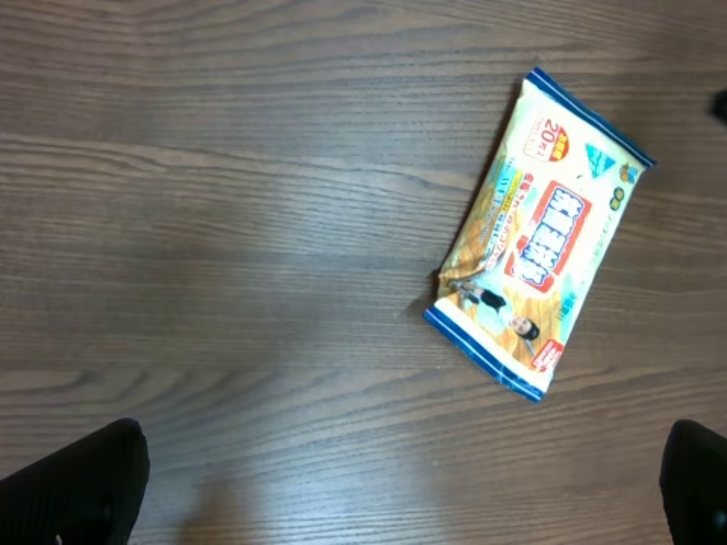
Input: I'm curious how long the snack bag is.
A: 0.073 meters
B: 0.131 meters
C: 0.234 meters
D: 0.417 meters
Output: C
